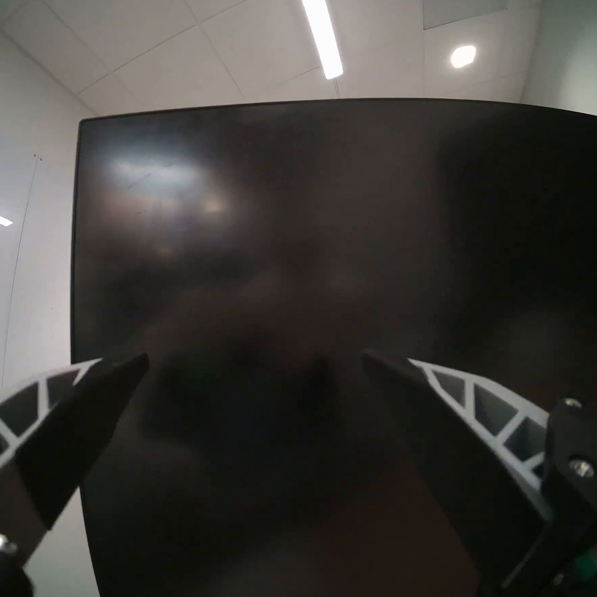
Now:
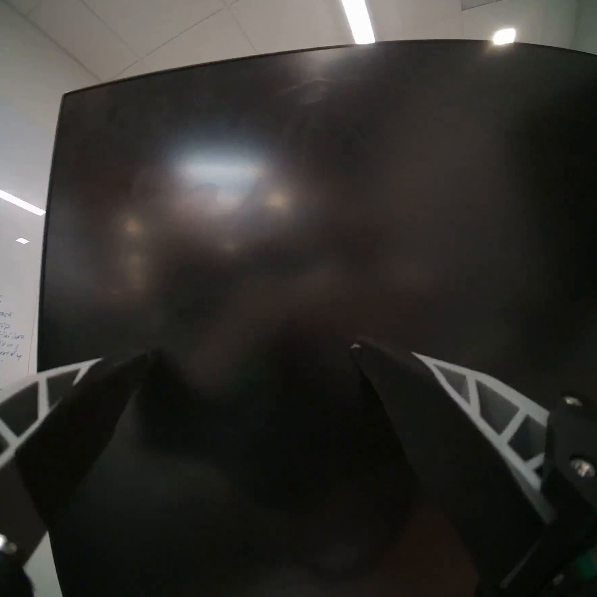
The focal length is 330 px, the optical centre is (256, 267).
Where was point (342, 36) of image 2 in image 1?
[308, 54]
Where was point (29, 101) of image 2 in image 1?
[0, 113]
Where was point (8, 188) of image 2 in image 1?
out of view
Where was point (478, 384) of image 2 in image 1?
on the gripper
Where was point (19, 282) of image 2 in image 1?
out of view
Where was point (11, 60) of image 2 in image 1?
out of view
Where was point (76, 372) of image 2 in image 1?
on the gripper
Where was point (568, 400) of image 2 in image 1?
on the gripper
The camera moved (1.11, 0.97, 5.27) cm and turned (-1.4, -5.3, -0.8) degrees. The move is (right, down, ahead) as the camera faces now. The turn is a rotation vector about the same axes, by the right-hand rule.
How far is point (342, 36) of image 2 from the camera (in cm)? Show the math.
In image 1: (308, 54)
Lens distortion: too large to triangulate
Depth by eye ≈ 178.5 cm
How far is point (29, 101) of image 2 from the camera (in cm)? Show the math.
In image 1: (0, 113)
Lens distortion: too large to triangulate
Depth by eye ≈ 144.5 cm
